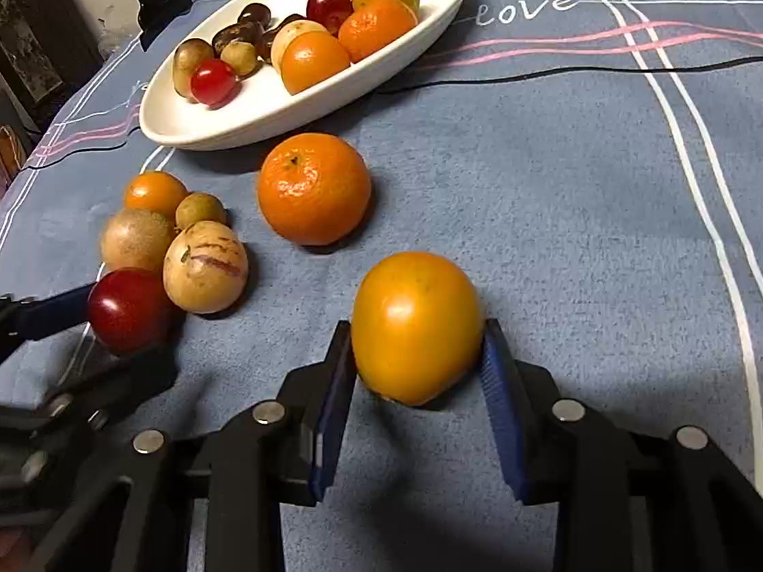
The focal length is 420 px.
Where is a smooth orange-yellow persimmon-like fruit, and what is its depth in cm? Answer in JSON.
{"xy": [416, 324], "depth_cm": 9.8}
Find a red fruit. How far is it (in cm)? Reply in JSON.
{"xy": [131, 315], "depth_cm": 13.6}
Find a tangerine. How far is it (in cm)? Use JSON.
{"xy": [382, 18], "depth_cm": 19.8}
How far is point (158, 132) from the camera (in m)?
0.224
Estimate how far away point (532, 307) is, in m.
0.129
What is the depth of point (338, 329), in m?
0.115
